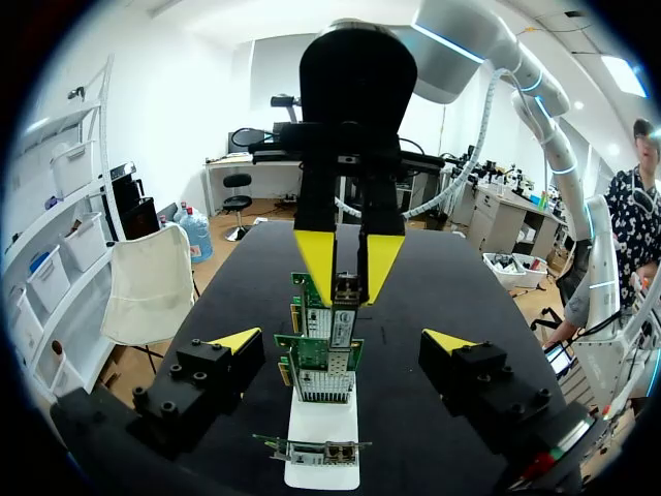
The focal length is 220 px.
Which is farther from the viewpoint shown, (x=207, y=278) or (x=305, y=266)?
(x=207, y=278)

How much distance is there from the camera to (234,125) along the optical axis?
8.373 feet

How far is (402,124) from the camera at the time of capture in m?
2.44

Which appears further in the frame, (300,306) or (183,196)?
(183,196)

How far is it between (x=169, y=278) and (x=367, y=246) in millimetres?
1167

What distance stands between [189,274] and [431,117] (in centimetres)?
312.3

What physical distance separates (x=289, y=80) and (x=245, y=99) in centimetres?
71.5

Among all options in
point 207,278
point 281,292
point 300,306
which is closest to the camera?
point 300,306

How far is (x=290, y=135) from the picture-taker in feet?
0.42

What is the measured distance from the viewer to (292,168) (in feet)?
9.24

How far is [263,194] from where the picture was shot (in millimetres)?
3030

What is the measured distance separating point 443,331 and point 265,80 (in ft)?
11.21

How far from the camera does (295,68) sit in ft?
6.95

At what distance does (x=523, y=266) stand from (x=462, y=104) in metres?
2.23

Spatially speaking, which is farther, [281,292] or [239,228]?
[239,228]

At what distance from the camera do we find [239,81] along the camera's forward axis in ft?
7.11

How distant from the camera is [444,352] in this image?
7.5 centimetres

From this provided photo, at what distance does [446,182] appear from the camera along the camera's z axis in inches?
91.47

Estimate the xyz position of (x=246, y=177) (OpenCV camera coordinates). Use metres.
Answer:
(-0.992, -0.797, 2.043)

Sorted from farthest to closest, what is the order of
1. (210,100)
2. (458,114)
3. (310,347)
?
(458,114), (210,100), (310,347)

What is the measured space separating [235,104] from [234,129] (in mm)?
400

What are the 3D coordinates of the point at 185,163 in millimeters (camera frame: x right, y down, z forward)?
(-1795, -1031, 1888)

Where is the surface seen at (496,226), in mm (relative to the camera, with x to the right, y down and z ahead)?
(1371, -230, 1549)
